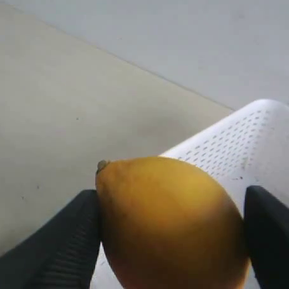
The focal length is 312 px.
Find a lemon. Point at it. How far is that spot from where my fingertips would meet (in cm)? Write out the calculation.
Where the fingertips would meet: at (170, 212), depth ~ 12.0 cm
Lemon: at (167, 206), depth ~ 9.9 cm
Ahead = object depth - fingertip depth = 9.9 - 12.0 = -2.1 cm
Right of the fingertips ~ -0.1 cm
Down from the fingertips ~ -0.8 cm
Straight-line distance = sqrt(ahead**2 + right**2 + down**2) = sqrt((-2.1)**2 + (-0.1)**2 + (-0.8)**2) = 2.2 cm
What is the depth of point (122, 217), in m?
0.102
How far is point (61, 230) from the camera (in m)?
0.087
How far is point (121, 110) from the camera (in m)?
0.395
